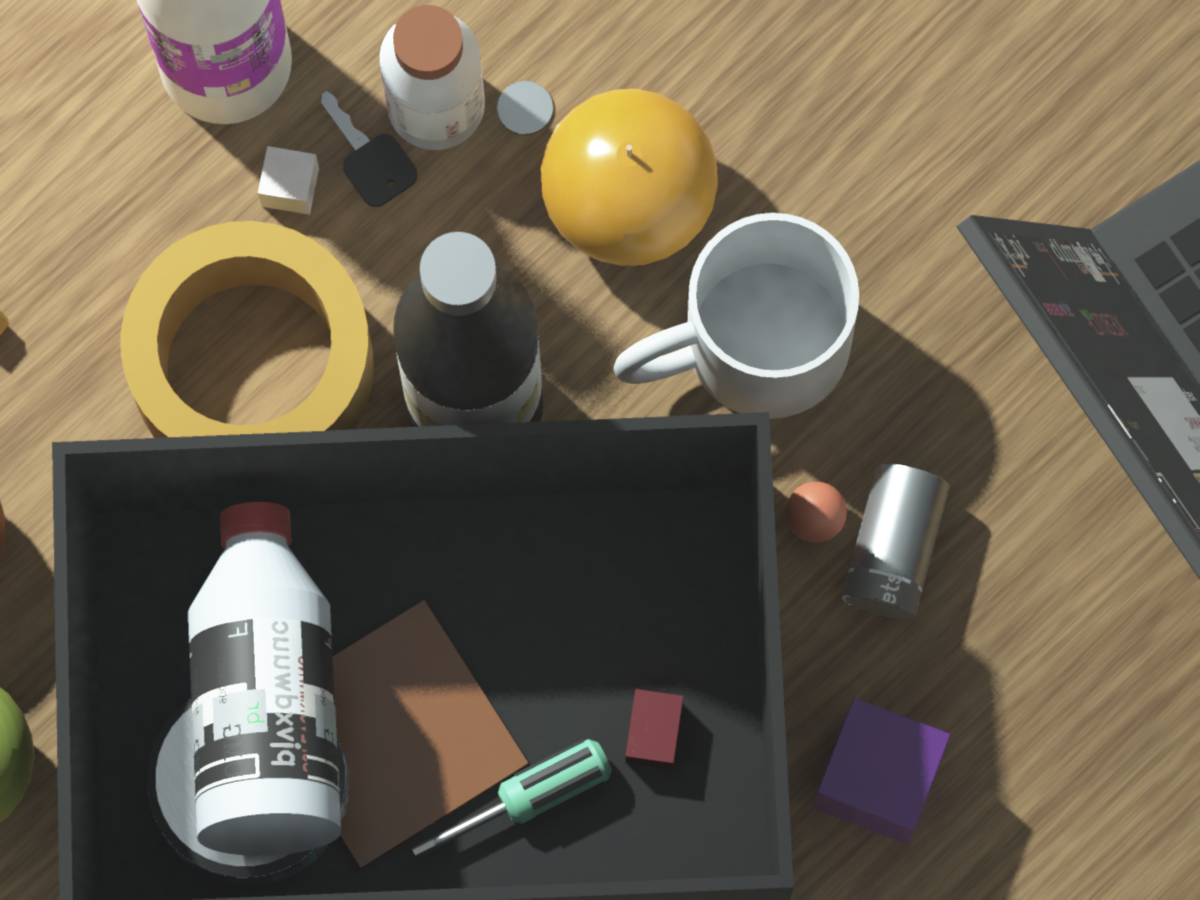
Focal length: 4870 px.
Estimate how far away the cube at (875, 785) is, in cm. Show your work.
Physical size ≈ 5.2 cm
Edge pixels: (860, 825), (902, 716)
Size in the image = √((902 - 860)² + (825 - 716)²) = 117 px
Depth = focal length × physical size / size in the image = 4870 × 5.2 / 117 = 216.4 cm
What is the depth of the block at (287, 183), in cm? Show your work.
Physical size ≈ 2.6 cm
Edge pixels: (282, 209), (294, 151)
Size in the image = √((294 - 282)² + (209 - 151)²) = 59 px
Depth = focal length × physical size / size in the image = 4870 × 2.6 / 59 = 214.6 cm
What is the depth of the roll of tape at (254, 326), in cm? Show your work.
Physical size ≈ 10.7 cm
Edge pixels: (121, 332), (366, 322)
Size in the image = √((366 - 121)² + (332 - 322)²) = 245 px
Depth = focal length × physical size / size in the image = 4870 × 10.7 / 245 = 212.7 cm
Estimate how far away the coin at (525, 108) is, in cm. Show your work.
Physical size ≈ 2.5 cm
Edge pixels: (497, 108), (552, 108)
Size in the image = 552 - 497 = 55 px
Depth = focal length × physical size / size in the image = 4870 × 2.5 / 55 = 221.4 cm
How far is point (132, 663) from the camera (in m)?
2.132
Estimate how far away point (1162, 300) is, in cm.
215.7
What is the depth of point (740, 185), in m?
2.183
